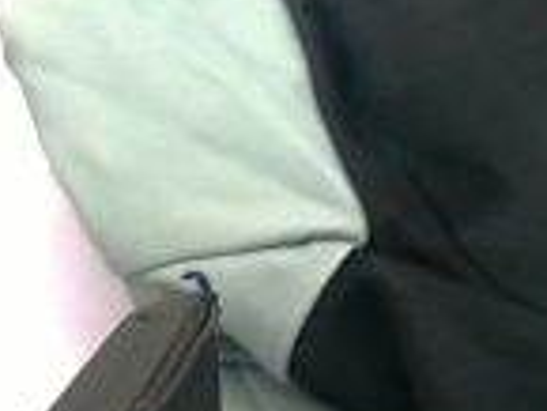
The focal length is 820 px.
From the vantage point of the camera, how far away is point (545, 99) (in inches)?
6.89

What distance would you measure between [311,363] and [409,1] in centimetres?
10.0

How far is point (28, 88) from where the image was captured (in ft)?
0.51

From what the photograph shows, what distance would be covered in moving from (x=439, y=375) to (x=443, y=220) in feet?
0.12

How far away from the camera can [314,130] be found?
0.15 m

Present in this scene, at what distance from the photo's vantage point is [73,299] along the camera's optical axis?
0.610ft

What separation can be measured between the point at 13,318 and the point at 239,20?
8.1cm

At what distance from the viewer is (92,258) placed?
7.68 inches

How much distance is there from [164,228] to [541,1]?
115 mm

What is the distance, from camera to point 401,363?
134 millimetres

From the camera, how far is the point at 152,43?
0.526 ft

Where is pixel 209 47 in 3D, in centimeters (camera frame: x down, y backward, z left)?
(-2.9, -16.0, 1.1)

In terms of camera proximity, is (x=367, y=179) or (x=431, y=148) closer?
(x=367, y=179)

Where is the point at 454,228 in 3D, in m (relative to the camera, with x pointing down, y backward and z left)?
(0.004, -0.151, -0.034)

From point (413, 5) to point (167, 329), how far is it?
0.13 metres

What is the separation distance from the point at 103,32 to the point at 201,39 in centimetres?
1.8

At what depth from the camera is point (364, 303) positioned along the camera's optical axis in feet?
0.44

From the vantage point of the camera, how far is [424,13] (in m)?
0.19

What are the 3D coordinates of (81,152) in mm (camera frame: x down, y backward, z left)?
(-9, -148, 33)
